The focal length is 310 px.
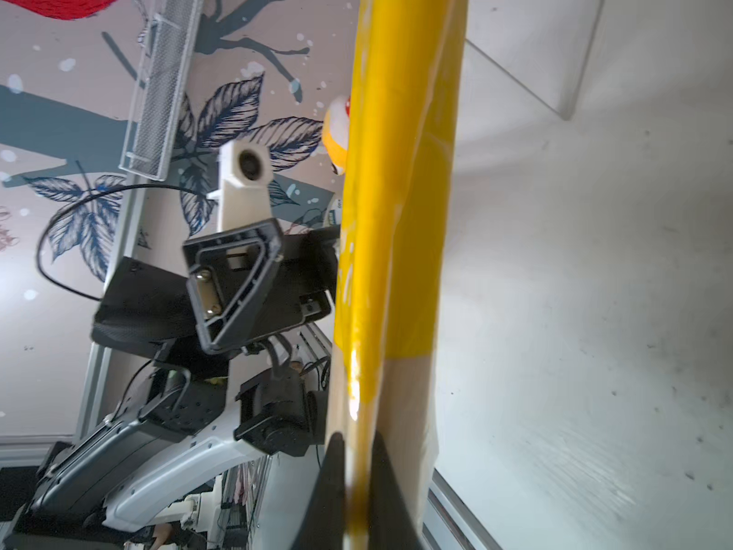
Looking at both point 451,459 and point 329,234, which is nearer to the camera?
point 329,234

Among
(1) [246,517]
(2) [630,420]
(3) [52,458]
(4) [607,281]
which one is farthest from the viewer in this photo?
(1) [246,517]

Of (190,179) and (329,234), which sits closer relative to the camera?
(329,234)

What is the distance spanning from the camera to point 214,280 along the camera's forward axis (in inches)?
7.28

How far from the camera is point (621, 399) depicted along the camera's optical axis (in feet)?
0.61

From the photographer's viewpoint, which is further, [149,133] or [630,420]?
[149,133]

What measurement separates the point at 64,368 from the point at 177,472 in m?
0.40

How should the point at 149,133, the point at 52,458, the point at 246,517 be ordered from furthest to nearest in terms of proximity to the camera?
the point at 246,517 > the point at 149,133 > the point at 52,458

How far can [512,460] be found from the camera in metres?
0.23

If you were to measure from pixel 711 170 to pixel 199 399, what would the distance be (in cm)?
38.7

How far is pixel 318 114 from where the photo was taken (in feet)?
2.14

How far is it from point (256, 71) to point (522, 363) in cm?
64.7

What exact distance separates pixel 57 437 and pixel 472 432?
0.74m

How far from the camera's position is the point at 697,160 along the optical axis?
0.17 meters

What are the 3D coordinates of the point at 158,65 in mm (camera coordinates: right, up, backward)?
(-340, 320, -487)

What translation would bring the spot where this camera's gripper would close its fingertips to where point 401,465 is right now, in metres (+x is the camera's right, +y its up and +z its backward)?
(0.014, 0.002, 0.012)

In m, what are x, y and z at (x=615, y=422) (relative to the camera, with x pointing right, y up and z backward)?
(0.145, -0.081, -0.187)

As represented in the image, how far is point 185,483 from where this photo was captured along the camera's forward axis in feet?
1.15

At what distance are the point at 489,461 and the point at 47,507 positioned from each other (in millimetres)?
428

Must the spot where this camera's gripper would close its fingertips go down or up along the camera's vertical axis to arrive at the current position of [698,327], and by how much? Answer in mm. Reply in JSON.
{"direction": "up", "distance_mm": 24}

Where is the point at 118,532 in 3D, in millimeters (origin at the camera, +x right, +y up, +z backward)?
(-287, -278, -351)

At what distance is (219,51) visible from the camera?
557 millimetres

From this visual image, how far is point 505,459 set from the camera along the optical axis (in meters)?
0.24

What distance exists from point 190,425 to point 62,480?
5.80 inches

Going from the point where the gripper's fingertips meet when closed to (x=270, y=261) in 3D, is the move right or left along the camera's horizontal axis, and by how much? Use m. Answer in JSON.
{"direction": "left", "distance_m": 0.045}

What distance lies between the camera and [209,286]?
0.18 meters

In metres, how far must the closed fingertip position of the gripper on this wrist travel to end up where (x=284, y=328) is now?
0.14
